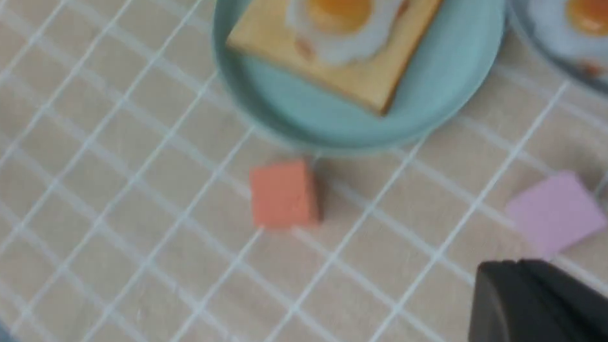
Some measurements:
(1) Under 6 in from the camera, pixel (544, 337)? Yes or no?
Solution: yes
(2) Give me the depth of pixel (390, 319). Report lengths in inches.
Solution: 14.1 in
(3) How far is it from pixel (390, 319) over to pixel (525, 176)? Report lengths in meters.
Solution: 0.118 m
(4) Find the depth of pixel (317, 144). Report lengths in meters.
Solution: 0.380 m
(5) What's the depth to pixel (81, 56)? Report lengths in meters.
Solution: 0.442 m
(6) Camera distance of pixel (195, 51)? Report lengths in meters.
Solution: 0.422 m
